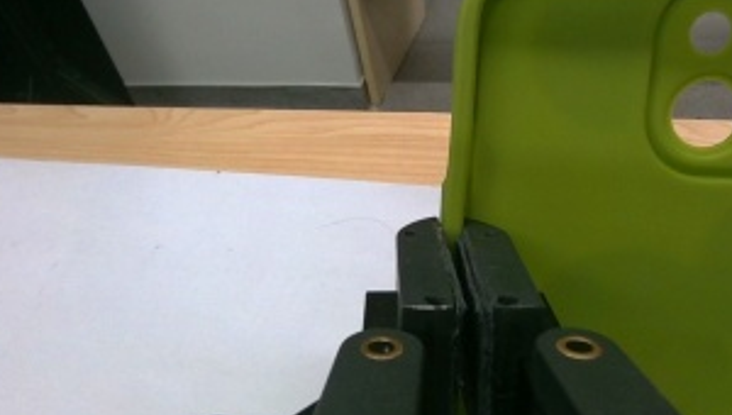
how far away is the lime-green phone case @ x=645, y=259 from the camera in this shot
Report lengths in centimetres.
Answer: Its depth is about 9.7 cm.
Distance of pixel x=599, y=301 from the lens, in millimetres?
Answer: It's roughly 101 mm from the lens.
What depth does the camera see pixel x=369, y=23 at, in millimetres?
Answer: It's 1401 mm away.
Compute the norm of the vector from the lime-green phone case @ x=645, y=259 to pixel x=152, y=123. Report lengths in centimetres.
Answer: Best guess: 39.2 cm.
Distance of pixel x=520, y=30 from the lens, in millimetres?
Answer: Maybe 89 mm.
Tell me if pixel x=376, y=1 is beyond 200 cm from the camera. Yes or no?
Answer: no
